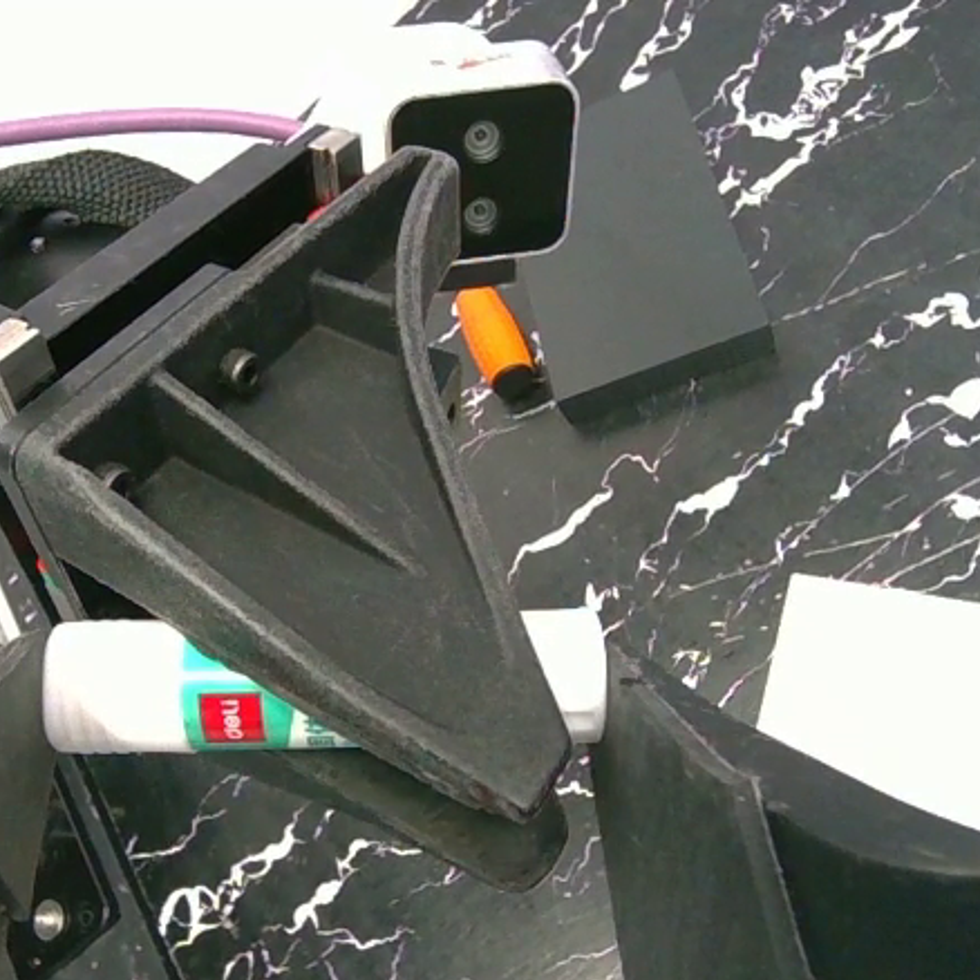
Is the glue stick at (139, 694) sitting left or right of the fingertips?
left
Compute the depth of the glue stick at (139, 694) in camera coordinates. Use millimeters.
133
